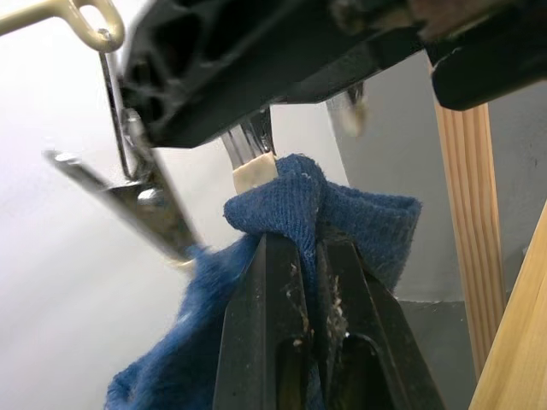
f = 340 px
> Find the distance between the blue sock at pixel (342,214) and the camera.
Close to 10.1cm.
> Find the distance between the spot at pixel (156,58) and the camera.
Close to 6.7cm.
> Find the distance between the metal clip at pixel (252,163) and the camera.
Close to 10.6cm.
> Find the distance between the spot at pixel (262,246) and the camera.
Close to 7.8cm.
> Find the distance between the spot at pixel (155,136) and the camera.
Close to 7.8cm.
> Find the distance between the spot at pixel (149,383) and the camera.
Close to 8.2cm.
